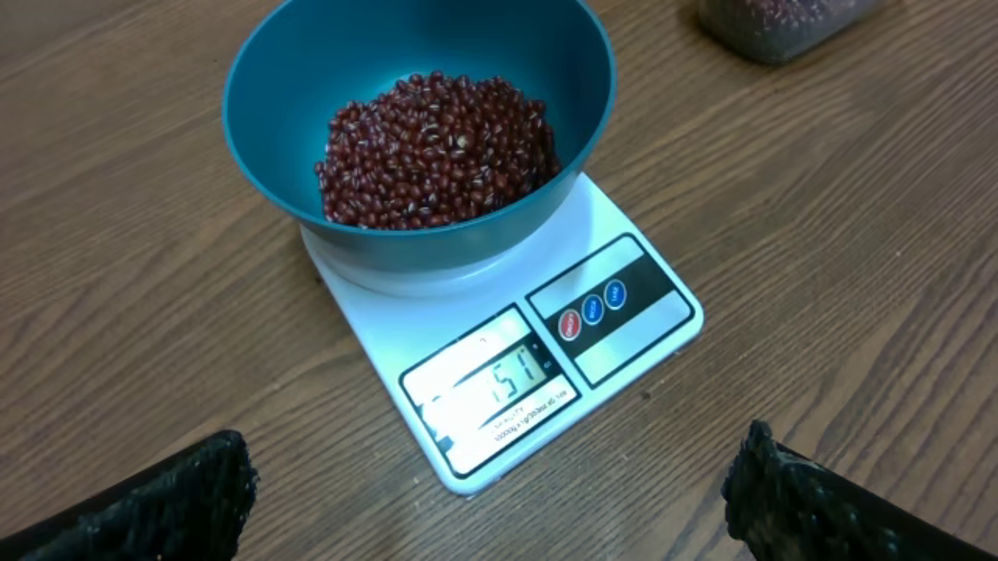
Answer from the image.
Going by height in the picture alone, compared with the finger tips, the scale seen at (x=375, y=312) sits higher.
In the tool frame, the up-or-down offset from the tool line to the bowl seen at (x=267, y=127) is 3.4 centimetres up.
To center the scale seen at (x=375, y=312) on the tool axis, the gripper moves 6.2 centimetres to the left and 5.3 centimetres down.
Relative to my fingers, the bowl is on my left.
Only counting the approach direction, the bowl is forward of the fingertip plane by 17.2 centimetres.
